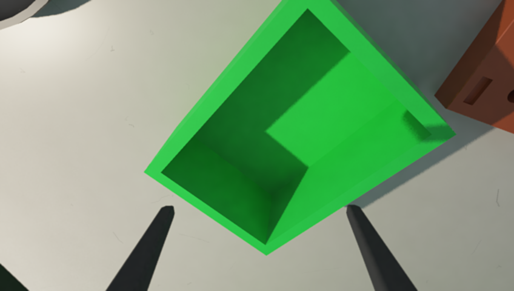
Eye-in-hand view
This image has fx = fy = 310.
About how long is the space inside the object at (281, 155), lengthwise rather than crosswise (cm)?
13
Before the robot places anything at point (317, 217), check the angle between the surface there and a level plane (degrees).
0
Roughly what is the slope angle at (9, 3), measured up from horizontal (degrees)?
36
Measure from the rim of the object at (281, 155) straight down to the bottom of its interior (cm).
5
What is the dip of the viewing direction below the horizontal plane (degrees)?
57
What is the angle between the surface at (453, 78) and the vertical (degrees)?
0
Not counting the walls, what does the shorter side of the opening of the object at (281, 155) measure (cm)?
9
